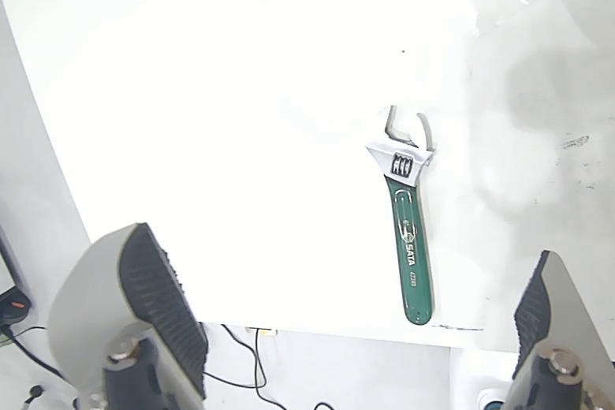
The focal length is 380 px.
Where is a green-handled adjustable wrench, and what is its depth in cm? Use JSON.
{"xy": [402, 158], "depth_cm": 23.4}
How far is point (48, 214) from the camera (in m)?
1.352
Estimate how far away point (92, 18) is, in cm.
27.3
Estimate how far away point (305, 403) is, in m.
1.268
